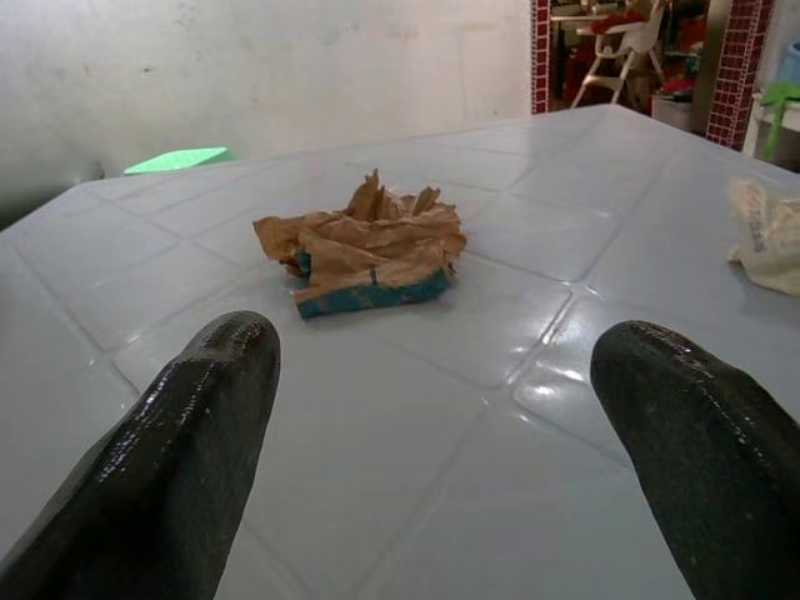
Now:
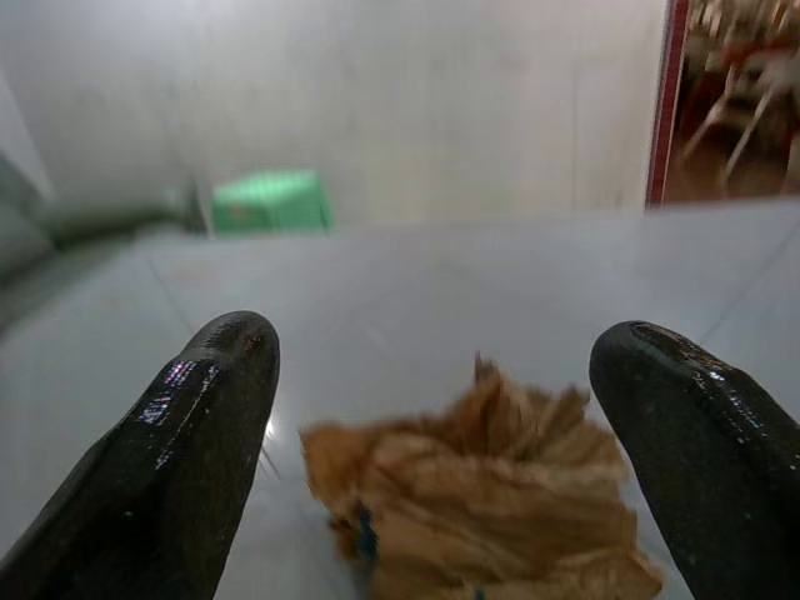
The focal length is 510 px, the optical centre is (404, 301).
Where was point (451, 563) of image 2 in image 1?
[355, 263]
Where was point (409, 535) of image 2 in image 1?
[329, 253]
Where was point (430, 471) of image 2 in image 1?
[339, 225]
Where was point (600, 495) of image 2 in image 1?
[439, 220]
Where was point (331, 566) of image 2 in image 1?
[283, 290]
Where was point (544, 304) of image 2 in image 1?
[421, 174]
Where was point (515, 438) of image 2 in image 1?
[394, 217]
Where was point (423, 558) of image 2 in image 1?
[338, 263]
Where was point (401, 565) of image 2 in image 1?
[326, 269]
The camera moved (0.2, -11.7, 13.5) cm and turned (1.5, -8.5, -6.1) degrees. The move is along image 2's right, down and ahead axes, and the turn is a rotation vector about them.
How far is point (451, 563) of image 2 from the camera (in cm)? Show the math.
Same point in image 1: (355, 263)
Lens distortion: small
Without the rotation = (355, 263) rotated by (-1.5, 8.5, 6.1) degrees = (434, 276)
Shift in y = 276 - 563 = -287 px
Pixels from centre = 276 - 301 = -25 px
Depth = (focal length * move down - pixels from centre * move ahead) / shift = (510 * (-11.7) - (-25) * 13.5) / (-287) = (-5967 - (-337.5)) / (-287) = -5629.5 / (-287) = 19.6 cm
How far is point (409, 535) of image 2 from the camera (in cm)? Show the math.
Same point in image 1: (329, 253)
Lens distortion: small
Without the rotation = (329, 253) rotated by (-1.5, 8.5, 6.1) degrees = (410, 263)
Shift in y = 263 - 535 = -272 px
Pixels from centre = 263 - 301 = -38 px
Depth = (focal length * move down - pixels from centre * move ahead) / shift = (510 * (-11.7) - (-38) * 13.5) / (-272) = (-5967 - (-513)) / (-272) = -5454 / (-272) = 20.1 cm
